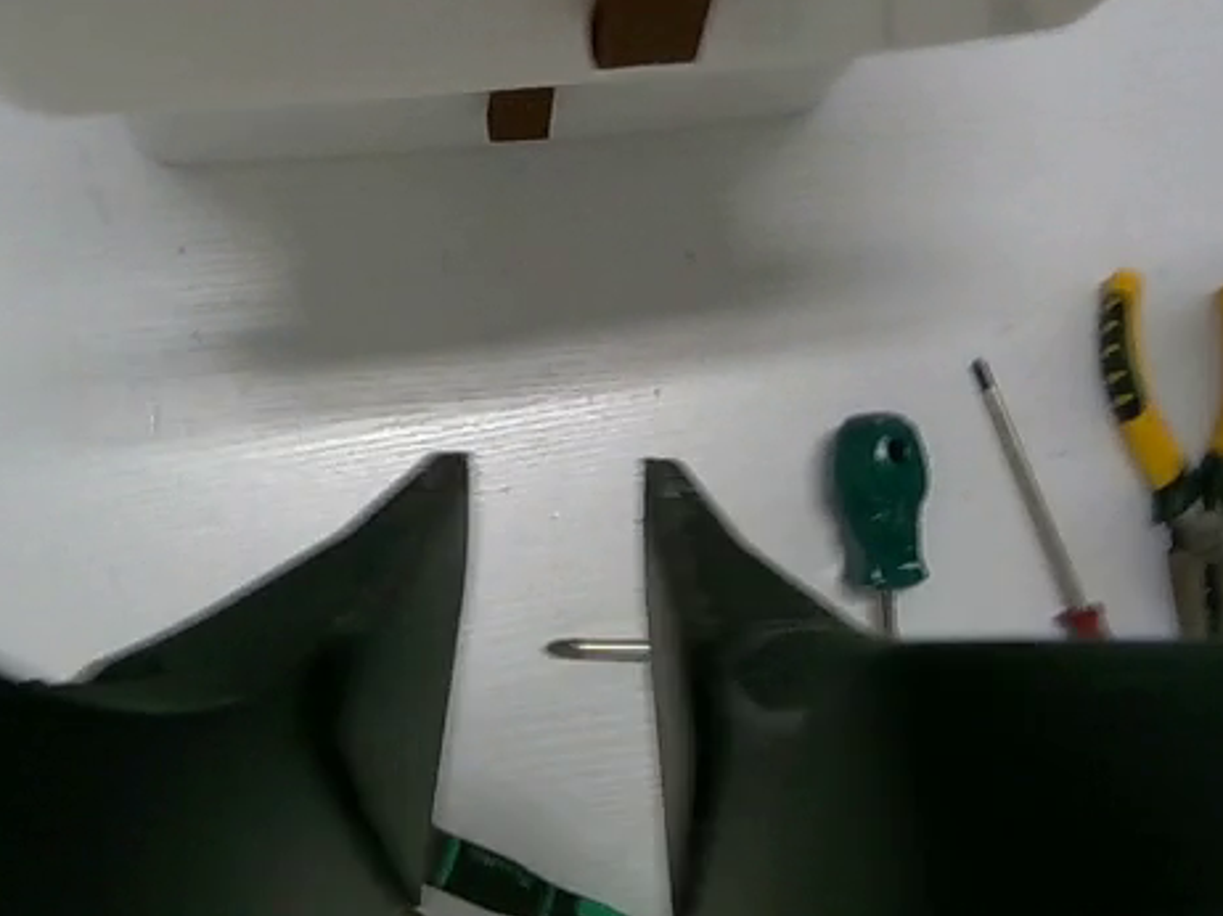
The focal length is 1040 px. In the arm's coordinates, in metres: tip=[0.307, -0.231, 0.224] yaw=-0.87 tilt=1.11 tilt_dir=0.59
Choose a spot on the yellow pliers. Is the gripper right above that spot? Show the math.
Yellow pliers: at (1197, 499)
Spot straight below the gripper: (449, 543)
Gap right in the image ≈ 0.281 m
Gap up in the image ≈ 0.018 m
Image right, in the arm's axes = (cos(yaw), sin(yaw)) = (cos(-0.87), sin(-0.87)) = (0.645, -0.764)
Image up, in the arm's axes = (-sin(yaw), cos(yaw)) = (0.764, 0.645)
Move = gap right × image right + gap up × image up = 0.281 × (0.645, -0.764) + 0.018 × (0.764, 0.645) = (0.195, -0.203) m
Goal = tip + move = (0.307, -0.231) + (0.195, -0.203) = (0.502, -0.434) m
Length of the move = √(0.195² + (-0.203)²) = 0.281 m
Lined up (within 0.02 m)? 0.281 ≥ 0.02, so no
